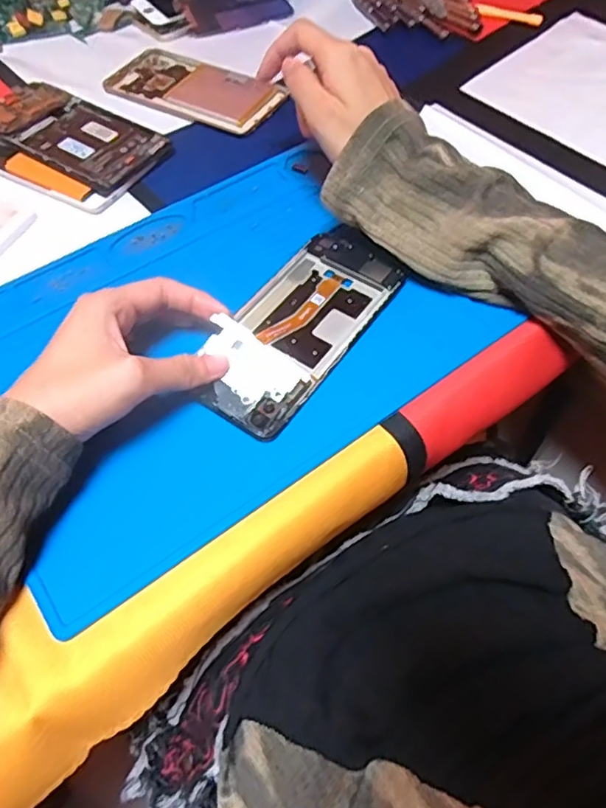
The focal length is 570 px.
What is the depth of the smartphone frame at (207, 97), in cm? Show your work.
Edge pixels: (120, 67), (271, 113)
Actual size ~ 13.7 cm
Size in pixels = sqrt((271 - 120)**2 + (113 - 67)**2) = 158 px
Distance from the camera = focal length * actual size / size in pixels = 570 * 13.7 / 158 = 49.4 cm
